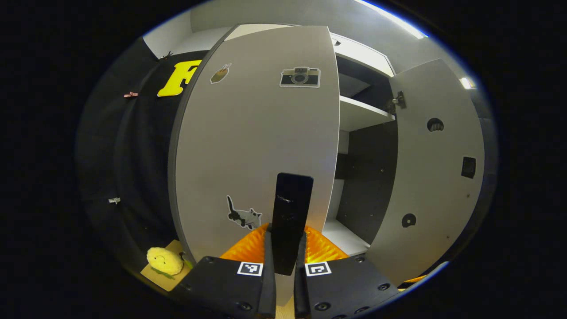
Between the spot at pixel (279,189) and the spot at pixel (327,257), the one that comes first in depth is the spot at pixel (327,257).
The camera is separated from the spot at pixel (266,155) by 16.8 cm.
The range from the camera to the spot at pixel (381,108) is 33.6 cm.
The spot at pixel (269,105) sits 16.9 cm from the camera.
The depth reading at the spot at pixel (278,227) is 12.1 cm.
